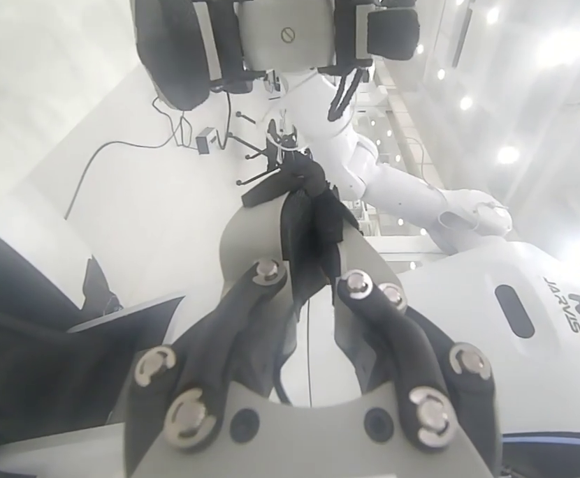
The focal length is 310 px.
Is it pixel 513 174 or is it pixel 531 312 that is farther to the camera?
pixel 513 174

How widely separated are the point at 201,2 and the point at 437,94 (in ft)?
21.438

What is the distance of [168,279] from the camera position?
193.3cm

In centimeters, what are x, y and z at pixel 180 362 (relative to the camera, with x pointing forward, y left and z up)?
(7.9, 2.4, -2.8)

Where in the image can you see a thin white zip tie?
(293, 147)

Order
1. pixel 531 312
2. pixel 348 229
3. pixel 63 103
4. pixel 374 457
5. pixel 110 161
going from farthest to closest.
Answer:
pixel 110 161 > pixel 531 312 > pixel 63 103 > pixel 348 229 > pixel 374 457

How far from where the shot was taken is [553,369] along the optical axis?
0.335 meters

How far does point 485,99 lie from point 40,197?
5602 millimetres

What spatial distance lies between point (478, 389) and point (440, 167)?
6144 millimetres

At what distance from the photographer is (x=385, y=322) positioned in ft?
0.265

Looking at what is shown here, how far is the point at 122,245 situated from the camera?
4.972 feet

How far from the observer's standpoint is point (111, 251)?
1.449 metres

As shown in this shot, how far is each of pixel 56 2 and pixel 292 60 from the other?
0.253m

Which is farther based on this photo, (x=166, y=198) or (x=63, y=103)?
(x=166, y=198)

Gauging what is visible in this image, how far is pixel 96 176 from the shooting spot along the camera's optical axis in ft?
4.371

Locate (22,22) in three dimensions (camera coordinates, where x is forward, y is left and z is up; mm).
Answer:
(251, 211, 175)

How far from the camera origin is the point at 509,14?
12.091ft

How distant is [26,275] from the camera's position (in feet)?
2.074
